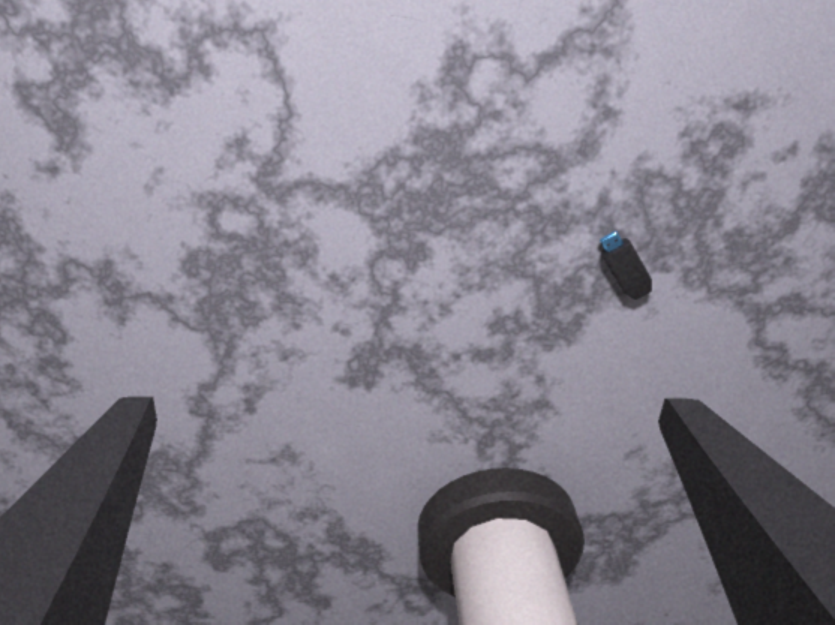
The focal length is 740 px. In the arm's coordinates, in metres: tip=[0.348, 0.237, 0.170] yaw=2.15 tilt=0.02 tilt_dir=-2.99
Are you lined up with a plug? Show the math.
Plug: at (625, 266)
Where the gripper would land: (373, 92)
Gap right in the image ~ 0.113 m
Gap up in the image ~ -0.076 m
Image right, in the arm's axes = (cos(yaw), sin(yaw)) = (cos(2.15), sin(2.15)) = (-0.547, 0.837)
Image up, in the arm's axes = (-sin(yaw), cos(yaw)) = (-0.837, -0.547)
Move = gap right * image right + gap up * image up = 0.113 * (-0.547, 0.837) + (-0.076) * (-0.837, -0.547) = (0.002, 0.136) m
New position = tip + move = (0.348, 0.237) + (0.002, 0.136) = (0.350, 0.373) m
Length of the move = sqrt(0.002**2 + 0.136**2) = 0.136 m
Lined up (within 0.02 m)? 0.136 >= 0.02, so no
